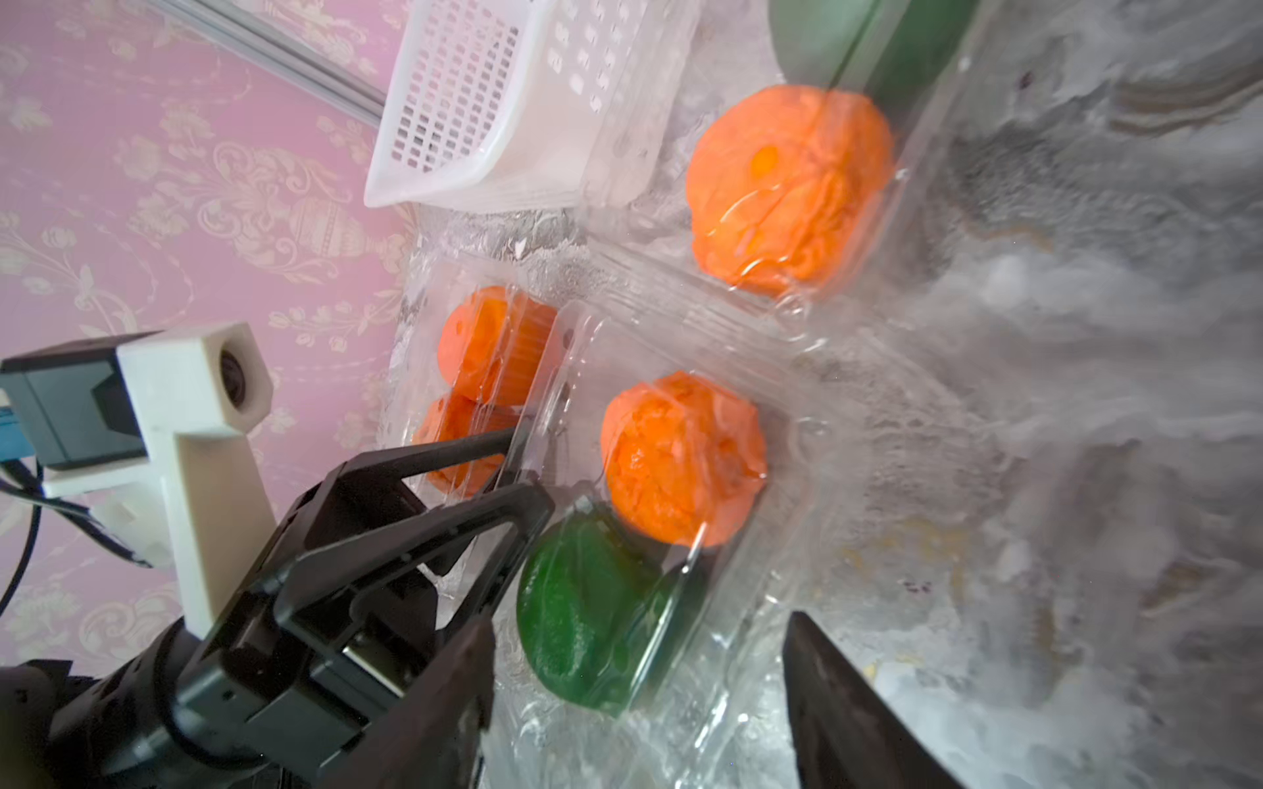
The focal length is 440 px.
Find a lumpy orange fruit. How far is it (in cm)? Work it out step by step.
Location: (681, 436)
Edge pixels: (603, 422), (755, 496)
Size in the image = √((755 − 603)² + (496 − 422)²) = 169 px
True size ≈ 6.4 cm
Depth = focal length × true size ÷ size in the image = 440 × 6.4 ÷ 169 = 16.7 cm
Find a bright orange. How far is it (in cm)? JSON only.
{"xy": [791, 166], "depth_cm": 13.3}
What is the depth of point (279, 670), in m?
0.13
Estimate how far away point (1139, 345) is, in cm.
11.2
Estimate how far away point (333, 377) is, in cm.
67.3
